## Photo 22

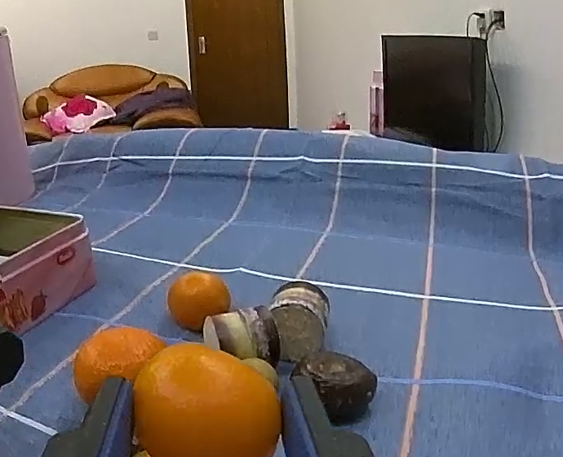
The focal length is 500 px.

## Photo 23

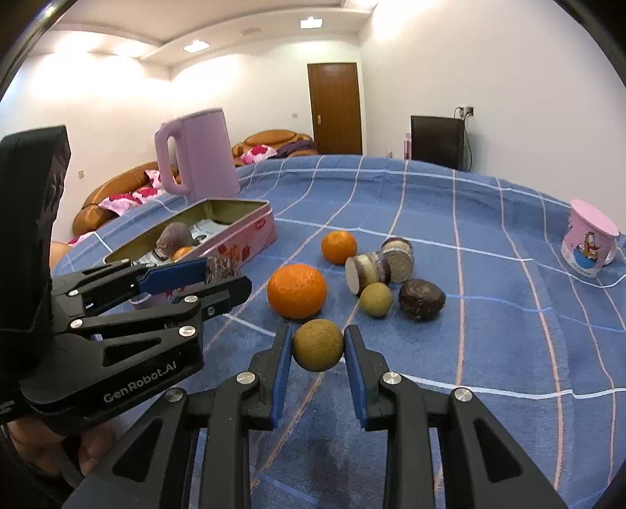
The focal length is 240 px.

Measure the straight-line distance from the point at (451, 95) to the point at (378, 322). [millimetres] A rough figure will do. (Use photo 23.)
2004 millimetres
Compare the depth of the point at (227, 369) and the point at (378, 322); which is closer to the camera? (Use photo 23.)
the point at (227, 369)
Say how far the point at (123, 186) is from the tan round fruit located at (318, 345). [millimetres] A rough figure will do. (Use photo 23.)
3157 millimetres
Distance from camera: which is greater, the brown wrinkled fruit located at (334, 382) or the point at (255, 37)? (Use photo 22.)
the point at (255, 37)
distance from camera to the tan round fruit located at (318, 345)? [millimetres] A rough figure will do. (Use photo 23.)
107 millimetres
